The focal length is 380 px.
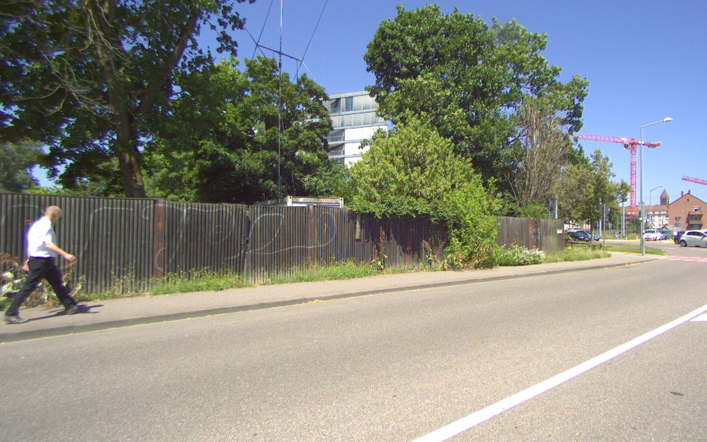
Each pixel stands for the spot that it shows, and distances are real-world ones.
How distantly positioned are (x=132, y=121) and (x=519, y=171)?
67.4 feet

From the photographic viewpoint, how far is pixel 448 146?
21.3 metres

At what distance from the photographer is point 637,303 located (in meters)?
7.50

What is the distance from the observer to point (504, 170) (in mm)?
21526

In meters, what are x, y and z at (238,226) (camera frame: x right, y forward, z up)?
(-2.94, 9.76, -0.14)

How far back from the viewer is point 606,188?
116ft

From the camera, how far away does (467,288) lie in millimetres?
9569

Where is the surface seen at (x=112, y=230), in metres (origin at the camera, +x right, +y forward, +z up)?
(-5.18, 8.25, -0.20)

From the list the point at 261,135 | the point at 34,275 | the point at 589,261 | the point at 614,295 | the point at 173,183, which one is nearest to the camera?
the point at 34,275

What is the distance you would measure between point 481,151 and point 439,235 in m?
8.19

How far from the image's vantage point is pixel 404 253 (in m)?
13.4

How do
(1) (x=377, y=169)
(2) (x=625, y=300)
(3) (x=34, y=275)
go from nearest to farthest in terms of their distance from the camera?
(3) (x=34, y=275)
(2) (x=625, y=300)
(1) (x=377, y=169)

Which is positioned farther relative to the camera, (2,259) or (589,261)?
(589,261)

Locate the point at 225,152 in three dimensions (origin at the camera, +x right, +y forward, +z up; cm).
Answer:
(-907, 2710, 469)

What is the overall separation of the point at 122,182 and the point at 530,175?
22.1 meters

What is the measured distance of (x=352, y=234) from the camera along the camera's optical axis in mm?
12017

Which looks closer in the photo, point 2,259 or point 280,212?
point 2,259

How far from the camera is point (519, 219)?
58.7 ft

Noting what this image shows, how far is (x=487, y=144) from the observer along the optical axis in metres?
19.9

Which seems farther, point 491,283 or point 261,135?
point 261,135

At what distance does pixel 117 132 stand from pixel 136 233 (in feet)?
32.1

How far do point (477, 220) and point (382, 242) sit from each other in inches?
168

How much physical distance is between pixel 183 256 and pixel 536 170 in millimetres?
17860
